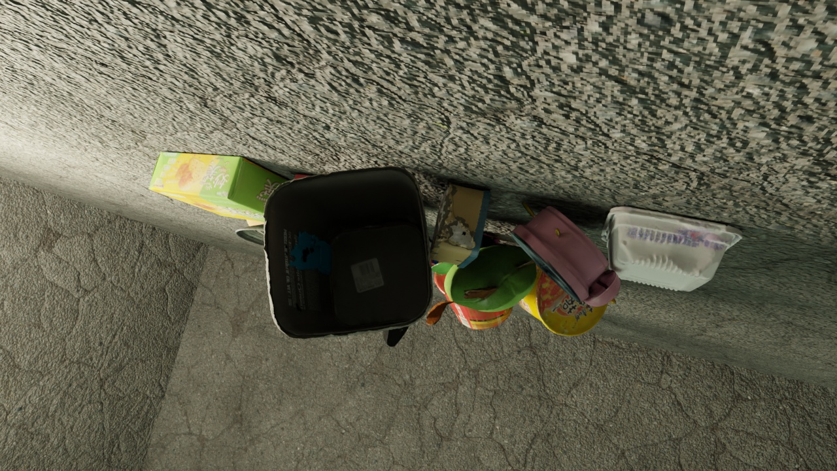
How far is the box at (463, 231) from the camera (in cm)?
79.4
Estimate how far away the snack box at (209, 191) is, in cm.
99.4
